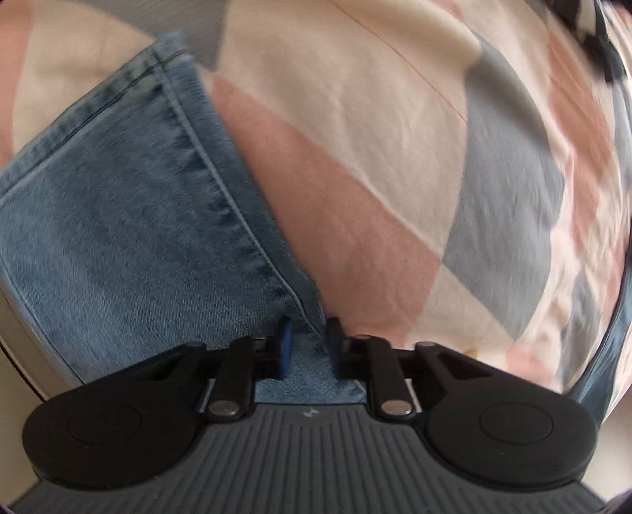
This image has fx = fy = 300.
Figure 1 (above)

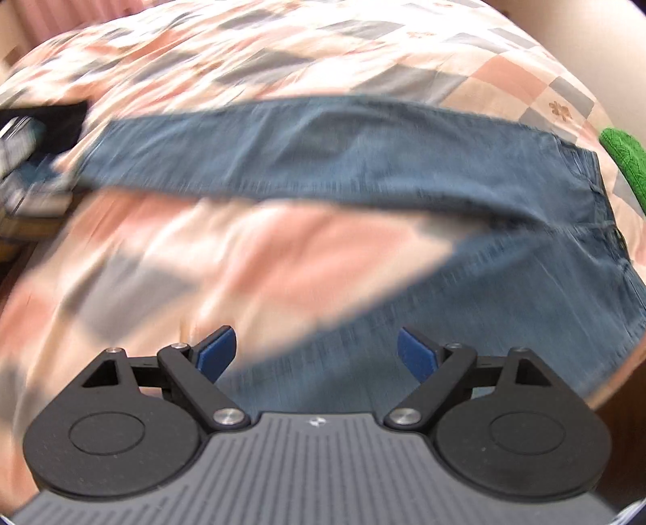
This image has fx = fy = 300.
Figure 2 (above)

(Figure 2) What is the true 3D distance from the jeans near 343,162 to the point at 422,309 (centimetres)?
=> 21.0 cm
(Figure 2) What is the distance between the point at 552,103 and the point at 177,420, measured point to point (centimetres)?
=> 77.0 cm
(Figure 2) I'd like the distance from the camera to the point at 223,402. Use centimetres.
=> 6.6 cm
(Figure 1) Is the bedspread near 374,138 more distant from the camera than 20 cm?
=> No
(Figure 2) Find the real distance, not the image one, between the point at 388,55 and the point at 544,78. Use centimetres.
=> 39.8 cm
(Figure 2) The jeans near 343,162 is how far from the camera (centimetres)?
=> 37.2 cm
